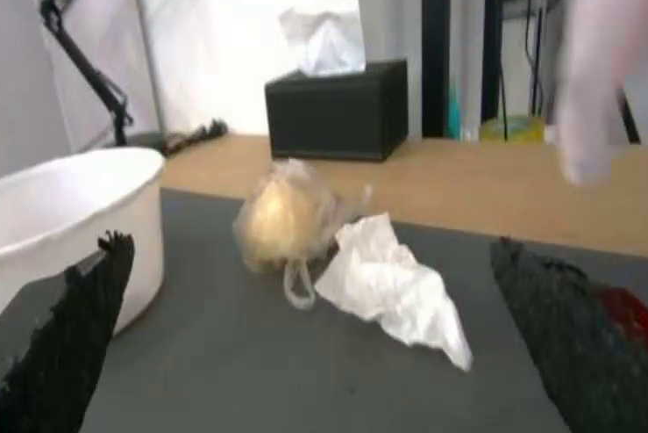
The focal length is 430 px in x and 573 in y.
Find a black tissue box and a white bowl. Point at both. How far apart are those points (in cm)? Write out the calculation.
Black tissue box: at (352, 117), depth ≈ 63.9 cm
White bowl: at (103, 185), depth ≈ 49.0 cm
Difference across the image ≈ 32.6 cm
Depth difference = 63.9 - 49.0 = 14.9 cm
Total distance = sqrt(difference across the image^2 + depth difference^2) = sqrt(32.6^2 + 14.9^2) = 35.8 cm
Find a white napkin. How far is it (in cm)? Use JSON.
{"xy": [375, 282], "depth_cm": 33.5}
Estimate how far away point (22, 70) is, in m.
1.15
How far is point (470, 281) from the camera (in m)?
0.35
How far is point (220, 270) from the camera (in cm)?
42.7
